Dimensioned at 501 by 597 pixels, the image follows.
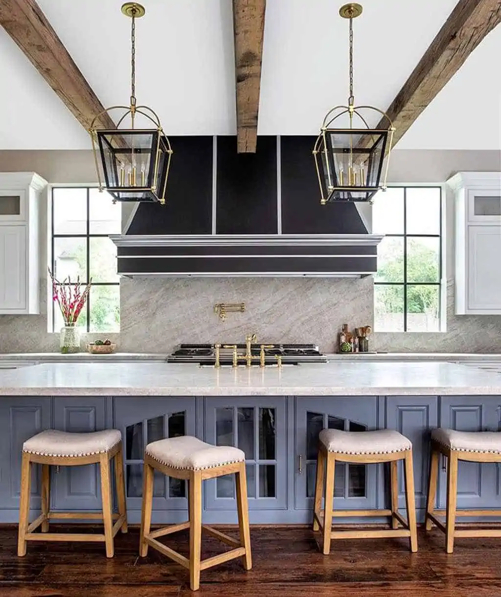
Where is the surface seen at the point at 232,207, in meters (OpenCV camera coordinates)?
(-0.15, -0.77, 4.45)

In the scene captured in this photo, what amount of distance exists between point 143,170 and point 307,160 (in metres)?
2.37

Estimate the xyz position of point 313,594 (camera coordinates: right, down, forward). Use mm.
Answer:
(266, 1252, 2211)

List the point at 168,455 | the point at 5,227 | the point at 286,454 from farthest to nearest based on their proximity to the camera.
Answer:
the point at 5,227, the point at 286,454, the point at 168,455

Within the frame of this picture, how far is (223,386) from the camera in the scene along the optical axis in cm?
253

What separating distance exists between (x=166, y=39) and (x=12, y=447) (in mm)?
2348

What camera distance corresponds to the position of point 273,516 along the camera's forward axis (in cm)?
287

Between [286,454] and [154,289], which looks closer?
[286,454]

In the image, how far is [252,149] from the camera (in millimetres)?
4242

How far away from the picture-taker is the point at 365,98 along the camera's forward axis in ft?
11.5

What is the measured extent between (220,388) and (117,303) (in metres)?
3.29

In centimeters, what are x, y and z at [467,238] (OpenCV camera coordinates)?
(207, -57, 499)

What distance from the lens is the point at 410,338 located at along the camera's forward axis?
535 centimetres

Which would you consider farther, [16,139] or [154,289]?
[154,289]

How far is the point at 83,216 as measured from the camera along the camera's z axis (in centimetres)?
550

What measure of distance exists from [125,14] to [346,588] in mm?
2826

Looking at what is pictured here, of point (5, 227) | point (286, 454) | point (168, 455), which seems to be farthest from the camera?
point (5, 227)

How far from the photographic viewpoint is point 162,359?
16.0ft

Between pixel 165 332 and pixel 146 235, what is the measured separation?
4.28 ft

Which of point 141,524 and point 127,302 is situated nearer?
point 141,524

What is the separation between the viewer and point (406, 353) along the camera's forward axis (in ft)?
17.1

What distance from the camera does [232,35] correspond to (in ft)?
8.92

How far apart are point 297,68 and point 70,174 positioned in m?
3.10
